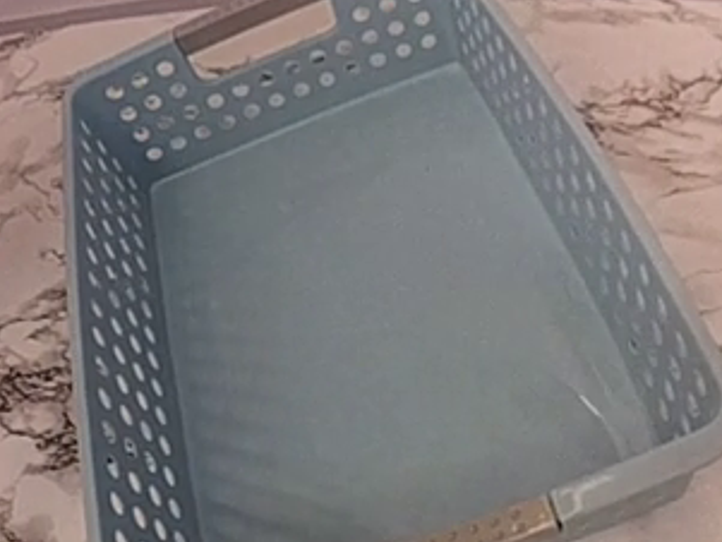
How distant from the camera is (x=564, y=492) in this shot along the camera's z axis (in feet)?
0.736

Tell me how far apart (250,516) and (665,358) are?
7.02 inches

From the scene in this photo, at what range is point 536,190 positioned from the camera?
384 millimetres

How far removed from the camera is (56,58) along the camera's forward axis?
58.0cm

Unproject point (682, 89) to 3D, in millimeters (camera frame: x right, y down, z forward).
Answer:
(168, -96, 404)

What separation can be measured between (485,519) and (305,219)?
0.220m

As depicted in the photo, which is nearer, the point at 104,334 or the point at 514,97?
the point at 104,334

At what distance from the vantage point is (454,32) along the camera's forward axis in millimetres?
430

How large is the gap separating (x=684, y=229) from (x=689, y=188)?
0.024 meters

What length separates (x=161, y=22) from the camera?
1.851ft

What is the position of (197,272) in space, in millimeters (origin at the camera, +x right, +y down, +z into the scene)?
(-83, 0, 414)

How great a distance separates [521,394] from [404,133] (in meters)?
0.163

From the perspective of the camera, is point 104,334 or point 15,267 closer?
point 104,334

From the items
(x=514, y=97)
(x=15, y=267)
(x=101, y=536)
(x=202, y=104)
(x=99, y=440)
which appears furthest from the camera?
(x=15, y=267)

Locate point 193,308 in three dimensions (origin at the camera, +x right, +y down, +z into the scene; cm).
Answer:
(-8.3, 1.8, 40.2)

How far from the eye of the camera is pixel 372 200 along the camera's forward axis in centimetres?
41.1

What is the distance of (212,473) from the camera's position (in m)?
0.348

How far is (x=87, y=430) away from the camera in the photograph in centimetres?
27.5

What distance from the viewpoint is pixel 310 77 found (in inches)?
17.18

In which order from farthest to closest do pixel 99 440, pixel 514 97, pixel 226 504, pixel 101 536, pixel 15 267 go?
pixel 15 267
pixel 514 97
pixel 226 504
pixel 99 440
pixel 101 536

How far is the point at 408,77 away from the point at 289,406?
0.200m

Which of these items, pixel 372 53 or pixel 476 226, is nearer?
pixel 476 226

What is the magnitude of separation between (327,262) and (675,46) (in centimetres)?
22.6
